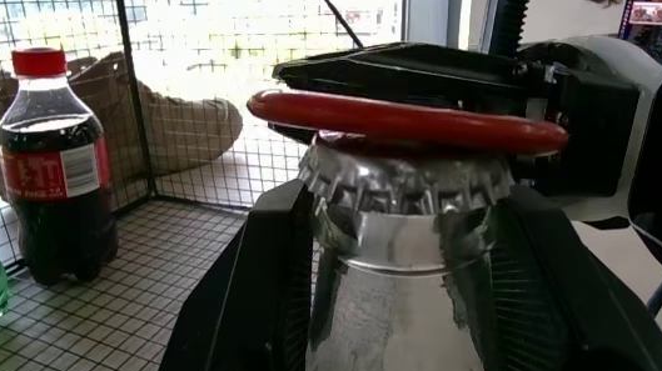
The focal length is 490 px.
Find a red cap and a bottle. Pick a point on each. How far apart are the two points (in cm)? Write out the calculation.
Red cap: pixel (31, 61), depth ≈ 29.5 cm
Bottle: pixel (54, 159), depth ≈ 29.9 cm
Gap across the image ≈ 6.1 cm
Depth gap = 29.9 − 29.5 = 0.4 cm
Distance = √(gap across the image² + depth gap²) = √(6.1² + 0.4²) = 6.1 cm
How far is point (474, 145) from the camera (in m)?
0.070
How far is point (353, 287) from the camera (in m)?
0.080
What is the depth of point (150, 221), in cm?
42.8
